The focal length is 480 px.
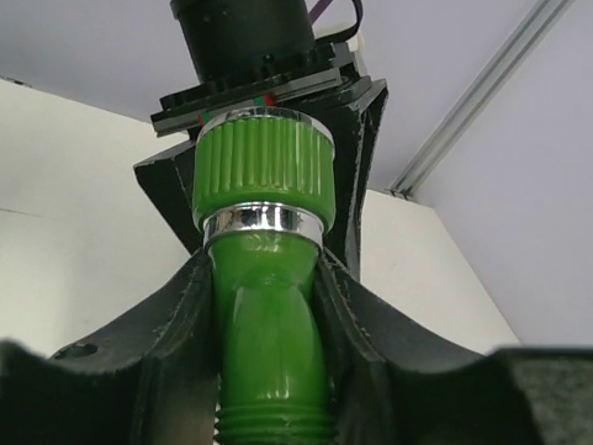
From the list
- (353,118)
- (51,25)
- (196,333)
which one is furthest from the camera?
(51,25)

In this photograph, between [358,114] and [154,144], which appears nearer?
[358,114]

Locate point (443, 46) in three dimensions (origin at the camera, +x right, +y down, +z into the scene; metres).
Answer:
(0.217, -0.262, 0.715)

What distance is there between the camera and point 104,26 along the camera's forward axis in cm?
57.7

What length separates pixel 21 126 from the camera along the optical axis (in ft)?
1.580

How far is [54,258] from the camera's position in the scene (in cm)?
39.0

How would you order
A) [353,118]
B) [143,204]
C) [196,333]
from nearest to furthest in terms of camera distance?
[196,333]
[353,118]
[143,204]

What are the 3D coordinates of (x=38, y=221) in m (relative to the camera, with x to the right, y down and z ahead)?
(-0.226, -0.001, 0.408)

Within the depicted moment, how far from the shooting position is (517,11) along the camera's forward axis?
70.3 centimetres

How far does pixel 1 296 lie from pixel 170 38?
0.399 m

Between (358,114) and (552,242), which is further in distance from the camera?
(552,242)

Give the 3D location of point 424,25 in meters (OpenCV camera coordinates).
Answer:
(0.182, -0.281, 0.683)

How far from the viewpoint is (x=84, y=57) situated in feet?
1.962

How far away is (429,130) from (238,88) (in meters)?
0.701

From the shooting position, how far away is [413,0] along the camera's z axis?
0.653 meters

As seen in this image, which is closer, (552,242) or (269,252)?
(269,252)

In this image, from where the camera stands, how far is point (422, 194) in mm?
877

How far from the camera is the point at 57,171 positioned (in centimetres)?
46.1

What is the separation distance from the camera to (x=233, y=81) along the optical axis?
0.189 m

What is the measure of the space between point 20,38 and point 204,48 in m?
0.499

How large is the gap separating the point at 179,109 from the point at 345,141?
69 millimetres

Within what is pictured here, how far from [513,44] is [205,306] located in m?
0.774

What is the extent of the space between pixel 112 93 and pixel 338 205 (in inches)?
21.95
